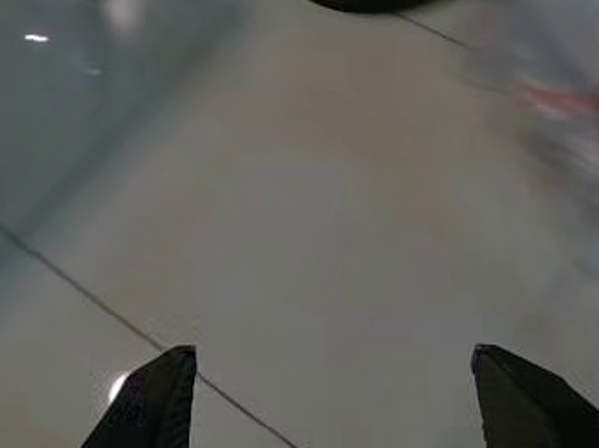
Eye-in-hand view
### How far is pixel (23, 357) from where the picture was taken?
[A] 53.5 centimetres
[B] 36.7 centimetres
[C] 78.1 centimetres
[C] 78.1 centimetres

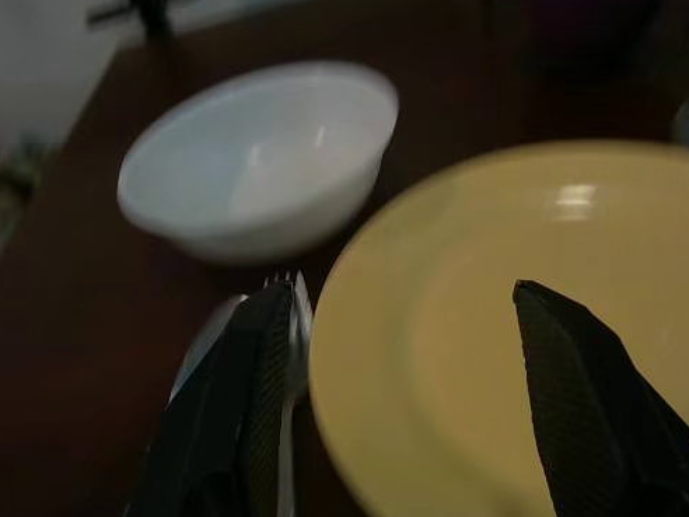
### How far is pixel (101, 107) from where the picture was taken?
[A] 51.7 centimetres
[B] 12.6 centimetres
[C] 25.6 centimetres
[A] 51.7 centimetres

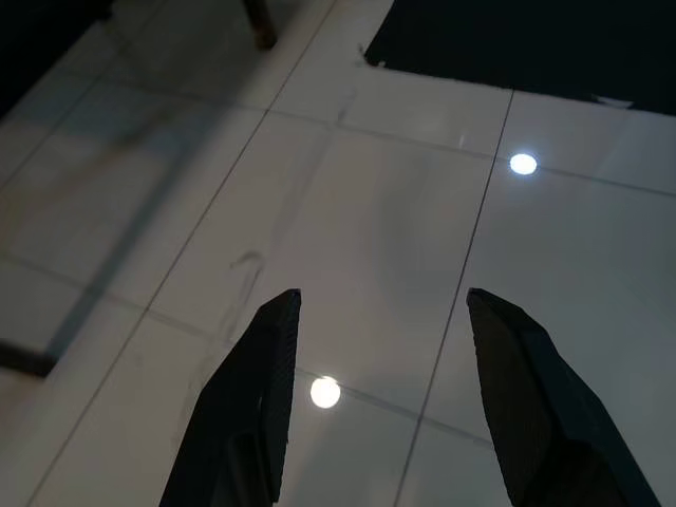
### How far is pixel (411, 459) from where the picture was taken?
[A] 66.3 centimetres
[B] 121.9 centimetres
[A] 66.3 centimetres

